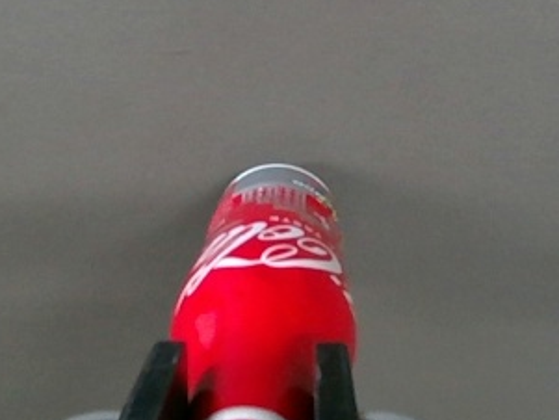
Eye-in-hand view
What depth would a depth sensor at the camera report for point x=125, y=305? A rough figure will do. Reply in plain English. About 34cm.
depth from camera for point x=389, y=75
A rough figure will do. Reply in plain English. Point x=389, y=75 sits about 31cm away.
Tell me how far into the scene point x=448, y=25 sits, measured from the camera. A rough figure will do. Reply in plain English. About 30cm from the camera.
